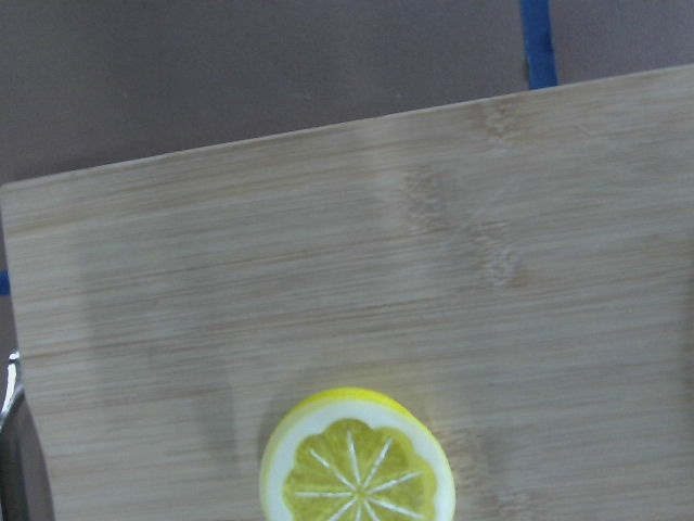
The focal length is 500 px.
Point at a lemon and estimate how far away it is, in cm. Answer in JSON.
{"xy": [348, 456], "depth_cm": 17.1}
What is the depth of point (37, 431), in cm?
20.0
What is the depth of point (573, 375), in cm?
18.2
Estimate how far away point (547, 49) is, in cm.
19.8
